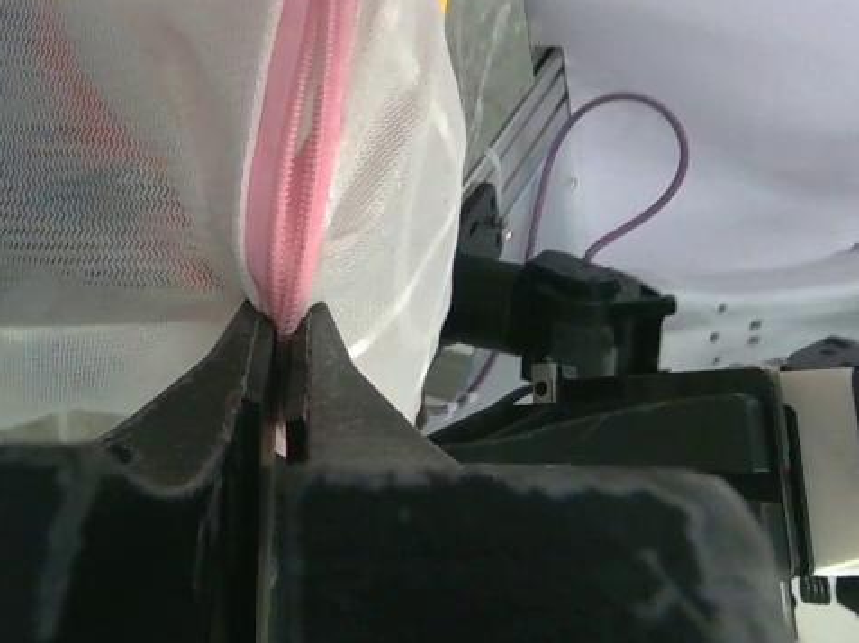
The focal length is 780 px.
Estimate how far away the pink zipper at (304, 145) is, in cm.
13.5
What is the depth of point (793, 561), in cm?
22.1
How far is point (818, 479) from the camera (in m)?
0.229
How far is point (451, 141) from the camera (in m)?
0.178
